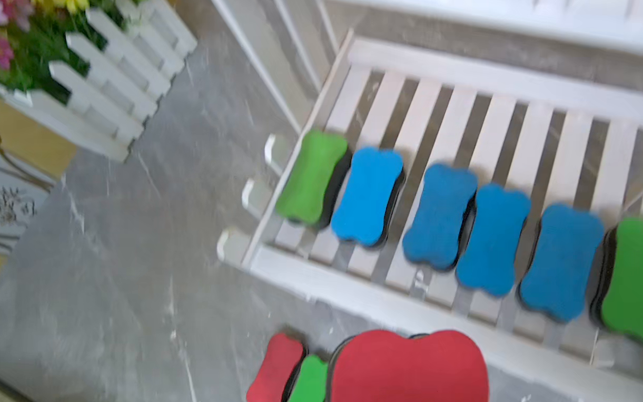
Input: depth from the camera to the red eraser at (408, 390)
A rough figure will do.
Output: 7 centimetres, roughly.
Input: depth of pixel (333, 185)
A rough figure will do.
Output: 27 centimetres, roughly.
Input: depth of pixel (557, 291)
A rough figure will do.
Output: 19 centimetres, roughly.
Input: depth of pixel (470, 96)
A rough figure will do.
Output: 29 centimetres, roughly.
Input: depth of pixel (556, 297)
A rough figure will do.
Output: 19 centimetres, roughly.
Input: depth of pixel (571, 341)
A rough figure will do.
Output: 19 centimetres, roughly.
